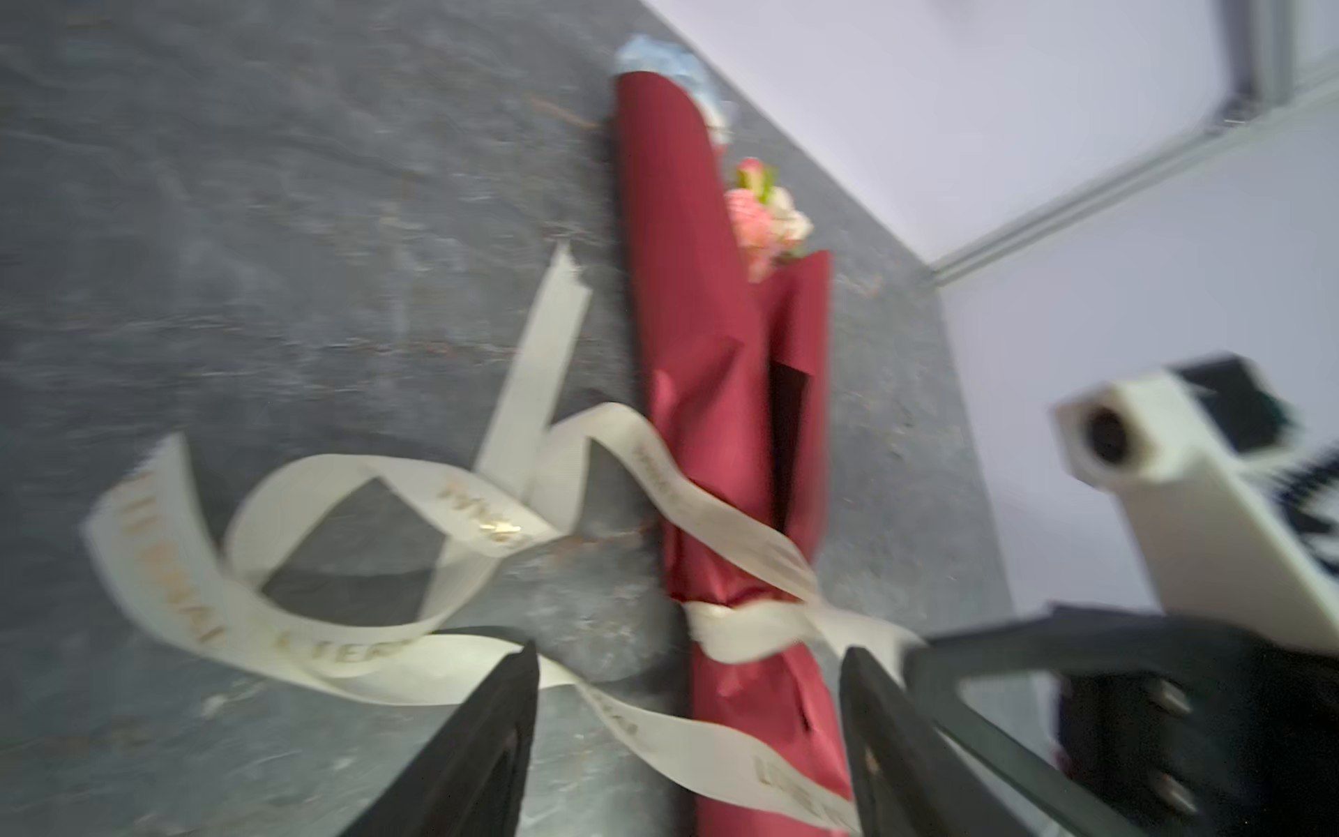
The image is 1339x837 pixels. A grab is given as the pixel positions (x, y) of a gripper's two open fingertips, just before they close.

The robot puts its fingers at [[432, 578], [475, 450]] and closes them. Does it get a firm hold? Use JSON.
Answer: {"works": true}

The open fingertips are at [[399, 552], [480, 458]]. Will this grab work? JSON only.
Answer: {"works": true}

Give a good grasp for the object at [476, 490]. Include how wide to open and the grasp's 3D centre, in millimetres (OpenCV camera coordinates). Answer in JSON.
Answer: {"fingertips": [[441, 568], [485, 469]], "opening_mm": 44, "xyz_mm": [-93, 43, 205]}

